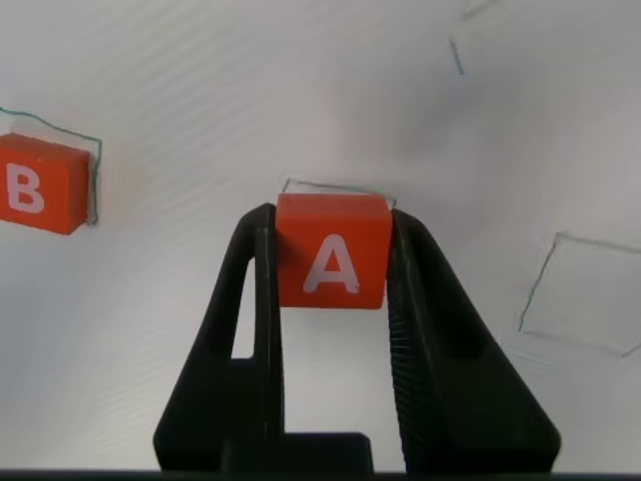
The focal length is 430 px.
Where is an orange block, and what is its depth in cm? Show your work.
Position in the image: (333, 227)
Edge pixels: (333, 195), (333, 307)
Size in the image = 307 - 195 = 112 px
Physical size ≈ 3.1 cm
Distance = focal length * physical size / size in the image = 430 * 3.1 / 112 = 11.9 cm
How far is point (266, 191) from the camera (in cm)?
16.3
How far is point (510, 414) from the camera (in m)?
0.067
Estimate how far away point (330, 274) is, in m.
0.116
